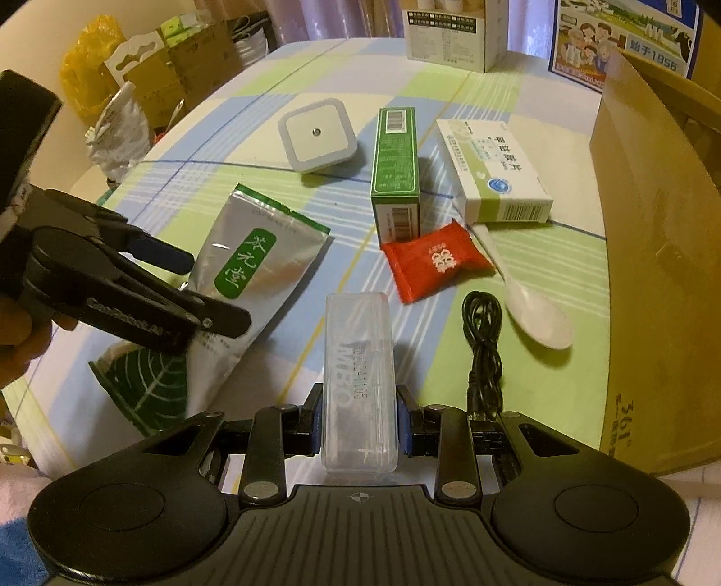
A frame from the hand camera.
Q: How much distance lies between the white spoon at (536,311) and the checked cloth at (252,103), point to point in inches? Answer in a sentence.
A: My estimate is 18.8 inches.
Q: What's the z-distance of the white spoon at (536,311) from the camera in inches? Tell me briefly.
A: Approximately 7.5 inches.
Q: Find the distance between the green carton at (395,171) and the camera. Give it in inches. Tell me briefly.
A: 8.1 inches, roughly.
Q: The white medicine box at (495,176) — depth in inches? Tell me briefly.
A: Roughly 9.0 inches from the viewpoint.
Q: Along the viewing direction, how far away is the surface at (108,216) in inches? Tell me briefly.
A: Estimated at 6.9 inches.
Q: By how much does the camera's distance to the red packet at (435,261) exceed its distance to the surface at (478,397) in inches? Tell me briefly.
A: Just about 1.9 inches.
